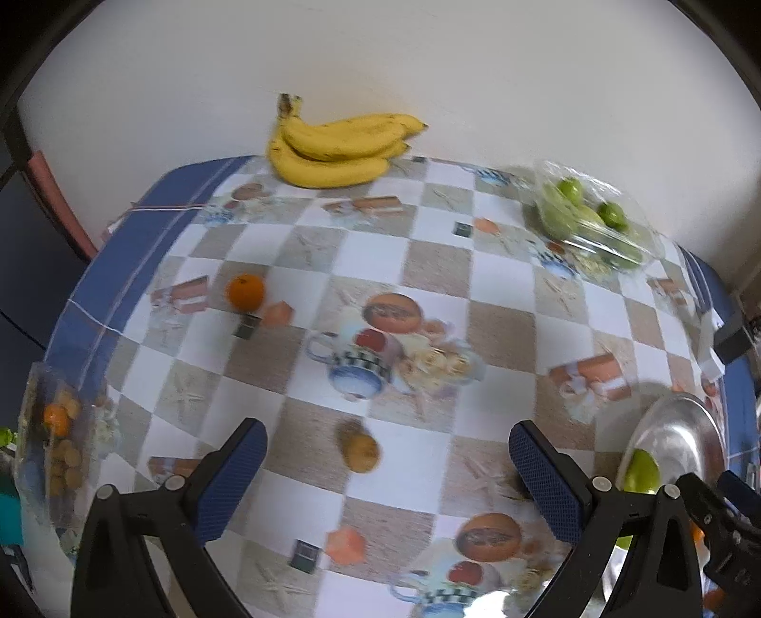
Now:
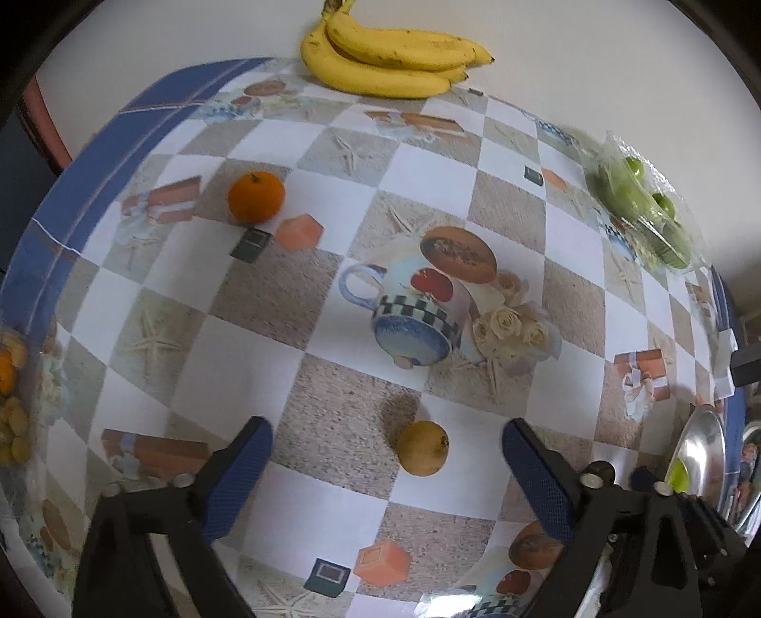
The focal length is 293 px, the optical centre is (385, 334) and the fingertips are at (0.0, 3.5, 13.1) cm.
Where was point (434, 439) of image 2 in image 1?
[364, 445]
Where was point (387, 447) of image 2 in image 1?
[342, 456]
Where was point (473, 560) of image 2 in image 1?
[419, 548]
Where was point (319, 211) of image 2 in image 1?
[291, 297]
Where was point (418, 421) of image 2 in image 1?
[356, 434]
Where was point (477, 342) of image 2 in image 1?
[405, 377]
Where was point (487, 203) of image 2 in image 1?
[416, 266]
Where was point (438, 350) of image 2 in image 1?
[375, 386]
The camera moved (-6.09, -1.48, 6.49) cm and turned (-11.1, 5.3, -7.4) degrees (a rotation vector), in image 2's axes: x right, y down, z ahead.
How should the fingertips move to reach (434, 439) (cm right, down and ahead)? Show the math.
Same point in image 1: (364, 445)
Lens distortion: small
Corrected for the turn = (364, 445) rotated by (11.1, -5.3, 7.4) degrees = (328, 380)
Parallax in x = 328 − 434 = -106 px
Pixels from centre = 328 − 385 = -57 px
Depth = (focal length × move right − pixels from centre × move ahead) / parallax = (293 × (-6.09) − (-57) × 6.49) / (-106) = (-1784.37 − (-369.93)) / (-106) = -1414.44 / (-106) = 13.3 cm
Right of the camera ≈ 2.4 cm
Down from the camera ≈ 5.1 cm
From the fingertips = (right, down, depth) − fingertips = (2.4, 5.1, 13.3) − (0.0, 3.5, 13.1) = (2.4, 1.6, 0.2) cm
Is that point where the fingertips would close? maybe
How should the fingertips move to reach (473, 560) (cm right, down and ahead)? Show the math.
Same point in image 1: (419, 548)
Lens distortion: too large to triangulate
Depth by eye ≈ 12.8 cm
Right of the camera ≈ 5.2 cm
Down from the camera ≈ 13.2 cm
From the fingertips = (right, down, depth) − fingertips = (5.2, 13.2, 12.8) − (0.0, 3.5, 13.1) = (5.2, 9.7, -0.3) cm
Is that point where the fingertips would close? no
